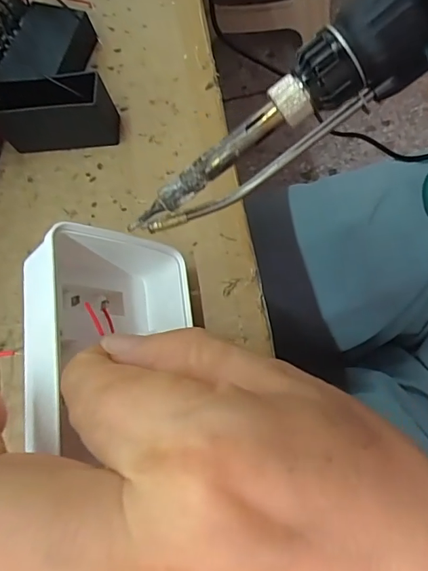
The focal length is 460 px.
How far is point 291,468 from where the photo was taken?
0.301 feet

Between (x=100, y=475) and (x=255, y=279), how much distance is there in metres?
0.109

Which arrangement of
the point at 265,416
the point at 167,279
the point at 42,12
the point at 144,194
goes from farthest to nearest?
the point at 42,12 → the point at 144,194 → the point at 167,279 → the point at 265,416

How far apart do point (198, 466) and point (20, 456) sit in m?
0.041

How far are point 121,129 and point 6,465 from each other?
166 mm

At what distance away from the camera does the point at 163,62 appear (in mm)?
231

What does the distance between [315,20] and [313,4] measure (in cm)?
4.4

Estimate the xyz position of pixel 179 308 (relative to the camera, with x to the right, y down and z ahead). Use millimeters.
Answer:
(-13, 9, 184)

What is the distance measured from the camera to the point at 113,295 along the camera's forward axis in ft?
0.608

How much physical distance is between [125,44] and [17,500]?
21.9cm

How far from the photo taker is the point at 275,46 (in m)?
1.144

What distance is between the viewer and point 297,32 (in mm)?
1106

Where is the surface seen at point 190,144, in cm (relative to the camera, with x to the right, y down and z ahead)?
(-1.1, -6.5, 21.5)

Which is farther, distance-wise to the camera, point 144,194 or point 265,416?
point 144,194

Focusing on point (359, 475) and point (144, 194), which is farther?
point (144, 194)

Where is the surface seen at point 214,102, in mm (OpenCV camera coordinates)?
(0, -87, 219)

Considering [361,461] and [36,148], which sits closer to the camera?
[361,461]

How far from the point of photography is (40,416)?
136 mm

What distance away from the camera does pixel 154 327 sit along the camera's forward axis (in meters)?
0.184

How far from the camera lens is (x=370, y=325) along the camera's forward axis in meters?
0.388

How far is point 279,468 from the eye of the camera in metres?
0.091

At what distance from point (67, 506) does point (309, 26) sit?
4.091 ft

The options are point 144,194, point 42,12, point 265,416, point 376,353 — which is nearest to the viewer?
point 265,416
